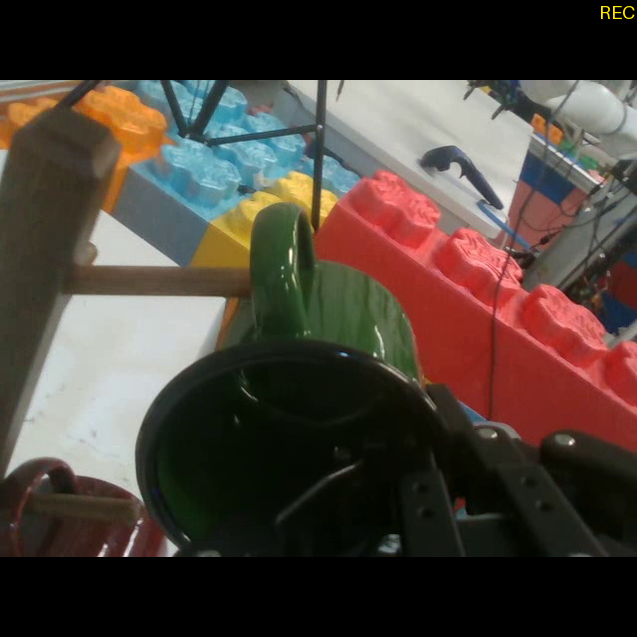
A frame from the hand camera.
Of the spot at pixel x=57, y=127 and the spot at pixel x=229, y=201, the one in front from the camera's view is the spot at pixel x=57, y=127.
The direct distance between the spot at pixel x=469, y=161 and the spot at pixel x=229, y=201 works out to 24.3in.
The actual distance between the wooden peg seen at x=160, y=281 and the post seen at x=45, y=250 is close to 1.2in.
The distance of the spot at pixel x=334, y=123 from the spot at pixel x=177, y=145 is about 17.2in.
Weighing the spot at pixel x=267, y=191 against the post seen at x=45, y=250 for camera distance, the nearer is the post seen at x=45, y=250.
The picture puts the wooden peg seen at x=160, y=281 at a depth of 6.9in.
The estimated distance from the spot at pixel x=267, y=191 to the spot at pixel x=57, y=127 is 36.4in.
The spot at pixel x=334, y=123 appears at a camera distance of 51.2in.
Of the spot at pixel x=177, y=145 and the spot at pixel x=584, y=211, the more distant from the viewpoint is the spot at pixel x=584, y=211.
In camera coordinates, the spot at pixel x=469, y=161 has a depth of 52.4in.
